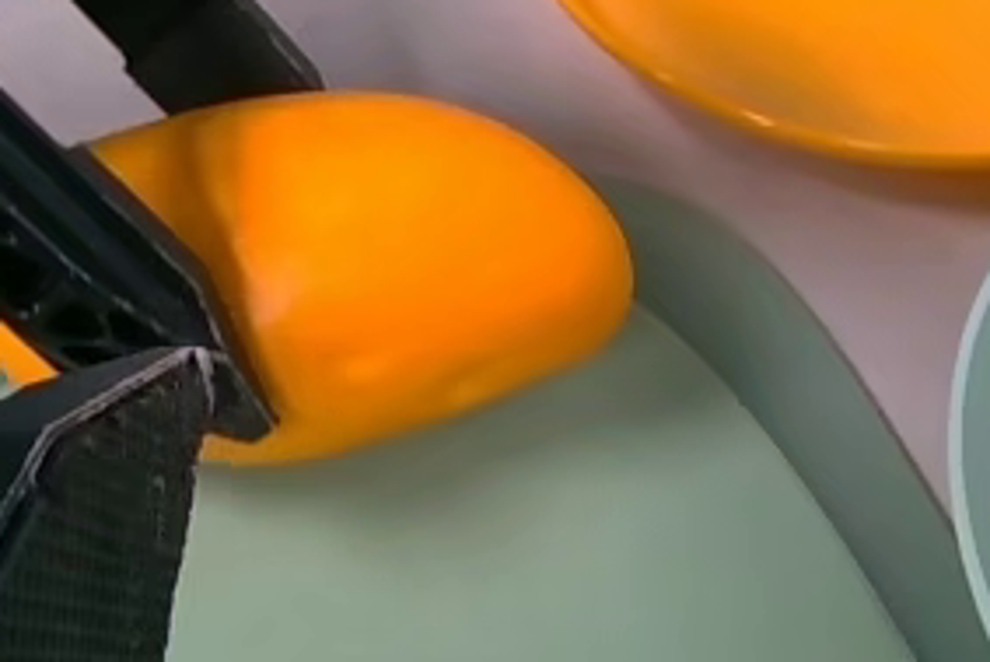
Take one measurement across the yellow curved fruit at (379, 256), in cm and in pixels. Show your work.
True span ≈ 5.6 cm
Opposite edges: (325, 91), (434, 420)
Apparent span = √((434 − 325)² + (420 − 91)²) = 347 px
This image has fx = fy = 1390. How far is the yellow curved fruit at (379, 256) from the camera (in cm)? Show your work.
Depth = focal length × true span ÷ apparent span = 1390 × 5.6 ÷ 347 = 22.4 cm
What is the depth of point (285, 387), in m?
0.207
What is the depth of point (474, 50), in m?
0.332
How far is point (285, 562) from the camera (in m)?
0.235
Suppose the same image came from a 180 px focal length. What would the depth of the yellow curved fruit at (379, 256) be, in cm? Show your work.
Depth = focal length × true span ÷ apparent span = 180 × 5.6 ÷ 347 = 2.9 cm
